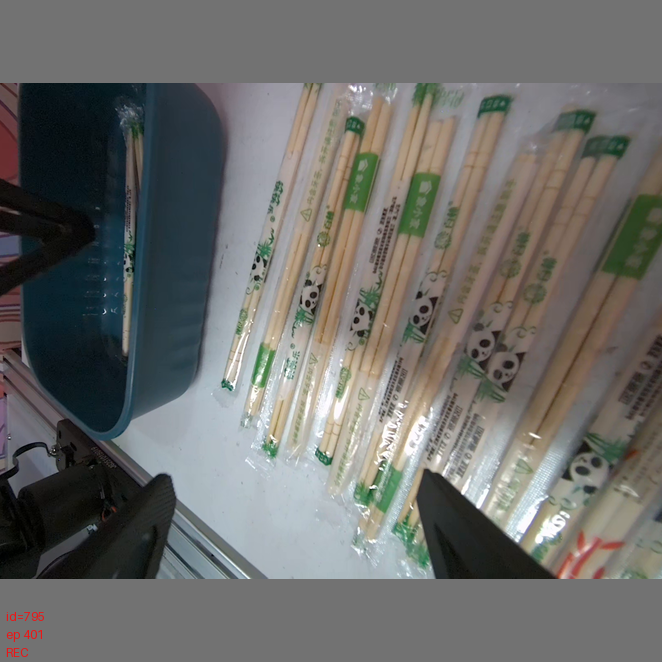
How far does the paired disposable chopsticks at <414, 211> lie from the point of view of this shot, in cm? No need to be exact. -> Seen from the camera, the paired disposable chopsticks at <414, 211> lie at a depth of 15cm.
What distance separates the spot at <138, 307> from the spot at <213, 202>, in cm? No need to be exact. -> The vector from the spot at <138, 307> to the spot at <213, 202> has a length of 9cm.
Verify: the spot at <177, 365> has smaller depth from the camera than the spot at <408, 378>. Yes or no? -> No.
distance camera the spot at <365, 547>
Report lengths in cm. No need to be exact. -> Seen from the camera, the spot at <365, 547> lies at a depth of 18cm.
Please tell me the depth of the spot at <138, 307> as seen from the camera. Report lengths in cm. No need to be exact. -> Relative to the camera, the spot at <138, 307> sits at a depth of 14cm.
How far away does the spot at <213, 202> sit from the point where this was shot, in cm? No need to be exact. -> The camera's distance to the spot at <213, 202> comes out to 18cm.
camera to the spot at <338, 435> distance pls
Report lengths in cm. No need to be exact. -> The spot at <338, 435> has a depth from the camera of 18cm.
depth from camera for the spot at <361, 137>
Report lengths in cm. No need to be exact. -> The depth at the spot at <361, 137> is 16cm.
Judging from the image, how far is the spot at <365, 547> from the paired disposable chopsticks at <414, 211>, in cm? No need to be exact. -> As the crow flies, the spot at <365, 547> to the paired disposable chopsticks at <414, 211> is 18cm.
